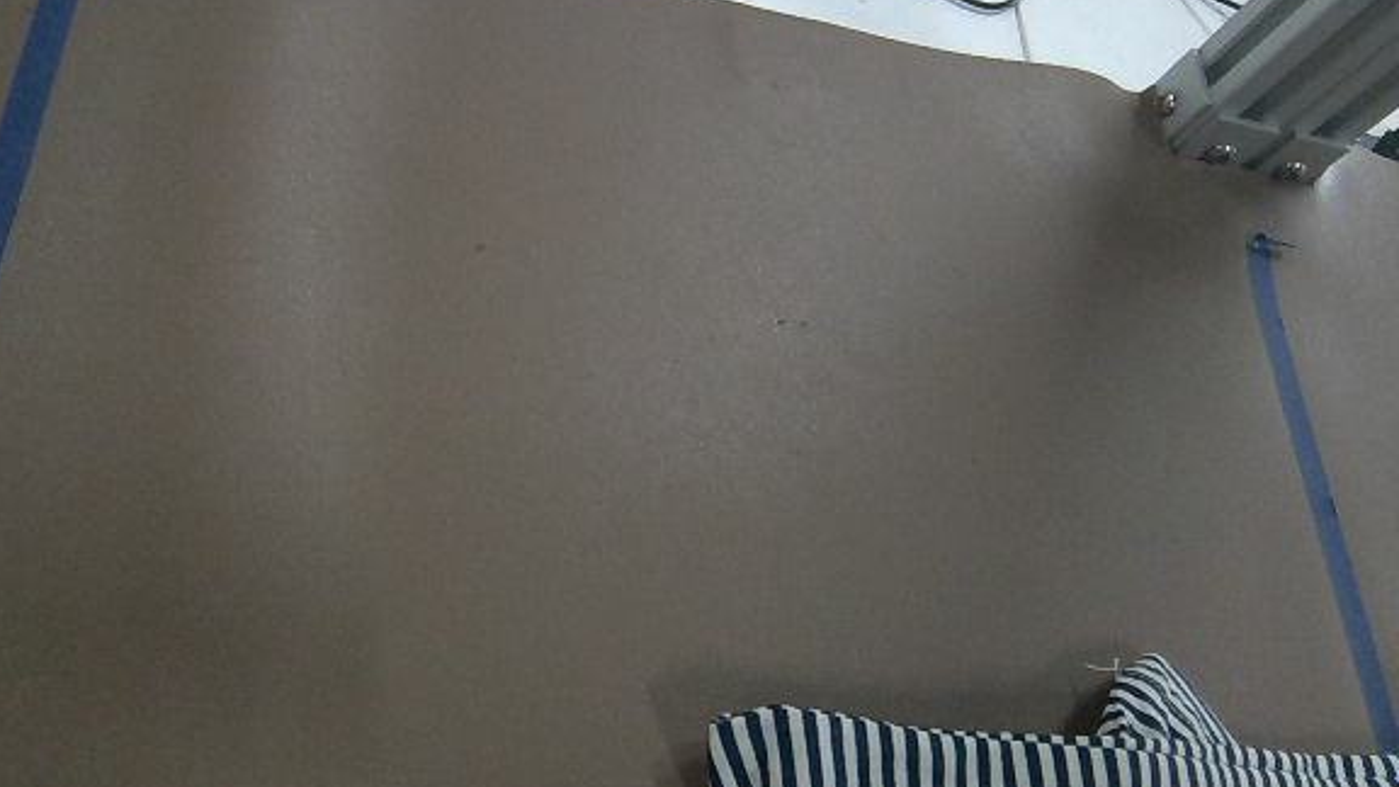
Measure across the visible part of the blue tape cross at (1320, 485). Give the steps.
Physical size ≈ 18.2 cm
Opposite edges: (1263, 233), (1380, 747)
Apparent size = √((1380 − 1263)² + (747 − 233)²) = 527 px
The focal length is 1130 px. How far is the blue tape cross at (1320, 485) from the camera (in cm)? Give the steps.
Depth = focal length × physical size ÷ apparent size = 1130 × 18.2 ÷ 527 = 39.0 cm
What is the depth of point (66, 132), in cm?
29.5
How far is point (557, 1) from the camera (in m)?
0.364
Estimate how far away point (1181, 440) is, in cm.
35.9
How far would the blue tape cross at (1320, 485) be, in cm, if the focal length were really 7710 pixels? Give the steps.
Depth = focal length × physical size ÷ apparent size = 7710 × 18.2 ÷ 527 = 266.3 cm
